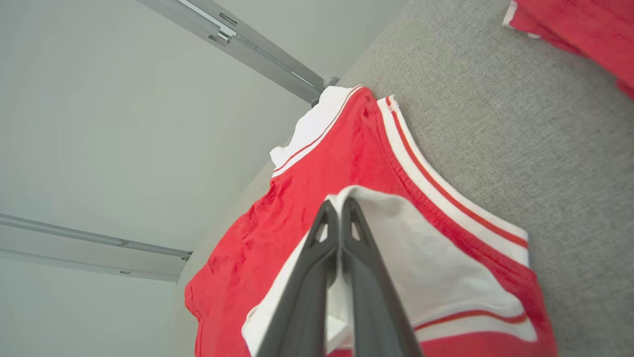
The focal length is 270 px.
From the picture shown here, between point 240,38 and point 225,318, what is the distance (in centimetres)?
51.9

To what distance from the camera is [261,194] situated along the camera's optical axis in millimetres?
395

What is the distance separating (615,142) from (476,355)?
0.408 feet

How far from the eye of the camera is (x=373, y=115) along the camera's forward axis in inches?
9.89

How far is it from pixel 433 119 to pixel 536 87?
0.221ft

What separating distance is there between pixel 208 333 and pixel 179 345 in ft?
0.416

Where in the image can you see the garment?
(319, 191)

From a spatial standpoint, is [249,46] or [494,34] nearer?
[494,34]

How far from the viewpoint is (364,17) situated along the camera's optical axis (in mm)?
560

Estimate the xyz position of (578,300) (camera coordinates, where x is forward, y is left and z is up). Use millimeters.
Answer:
(109, -116, -54)

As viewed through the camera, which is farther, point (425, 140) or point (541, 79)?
point (425, 140)

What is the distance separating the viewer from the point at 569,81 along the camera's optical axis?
14.2 cm

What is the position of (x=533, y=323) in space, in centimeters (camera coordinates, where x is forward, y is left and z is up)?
(11.7, -10.2, -6.8)

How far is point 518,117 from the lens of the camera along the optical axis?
157 millimetres

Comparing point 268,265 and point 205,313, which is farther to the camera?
point 205,313

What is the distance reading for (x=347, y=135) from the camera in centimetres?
26.9

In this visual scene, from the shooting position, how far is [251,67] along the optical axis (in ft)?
1.999

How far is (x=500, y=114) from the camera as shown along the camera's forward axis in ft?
0.545
